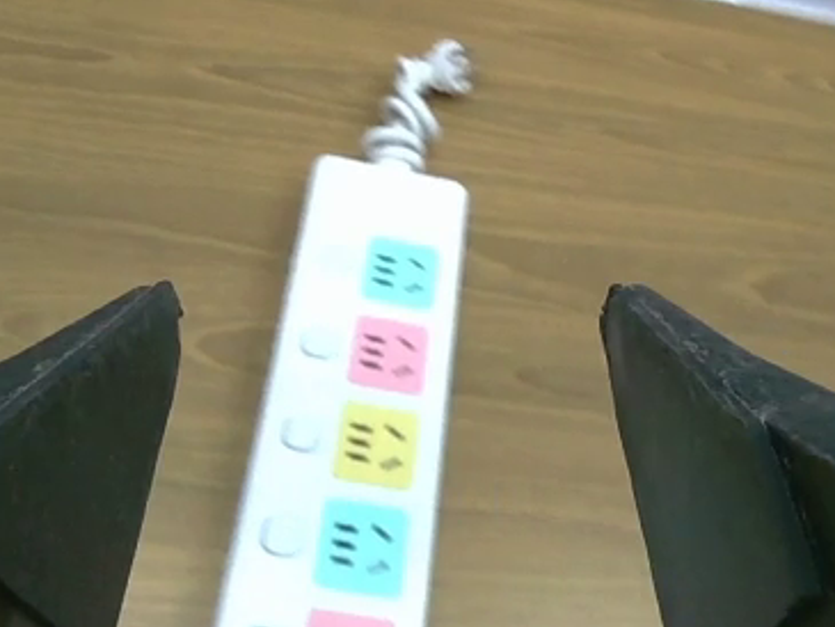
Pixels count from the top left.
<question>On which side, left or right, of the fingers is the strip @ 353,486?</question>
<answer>From what I can see, left.</answer>
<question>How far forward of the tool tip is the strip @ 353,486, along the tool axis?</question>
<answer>Still 5.8 centimeters.</answer>
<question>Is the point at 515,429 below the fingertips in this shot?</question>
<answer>Yes.</answer>
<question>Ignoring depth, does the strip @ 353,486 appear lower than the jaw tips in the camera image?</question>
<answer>Yes.</answer>
